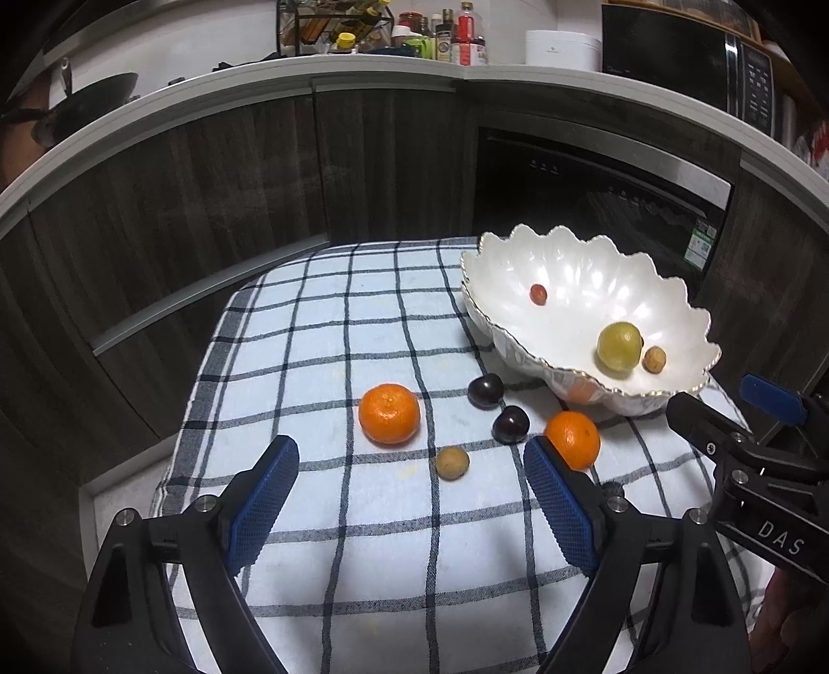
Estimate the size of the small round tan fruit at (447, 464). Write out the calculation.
Real span ≈ 2.3 cm
Opposite edges: (435, 464), (469, 464)
Span in the image = 469 − 435 = 34 px
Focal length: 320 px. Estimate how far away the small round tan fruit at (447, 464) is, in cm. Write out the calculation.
Distance = focal length × real span ÷ span in the image = 320 × 2.3 ÷ 34 = 21.6 cm
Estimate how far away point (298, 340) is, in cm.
30.9
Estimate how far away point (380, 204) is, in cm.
67.2
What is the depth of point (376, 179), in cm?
62.7
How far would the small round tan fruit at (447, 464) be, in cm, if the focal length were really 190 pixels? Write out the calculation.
Distance = focal length × real span ÷ span in the image = 190 × 2.3 ÷ 34 = 12.9 cm
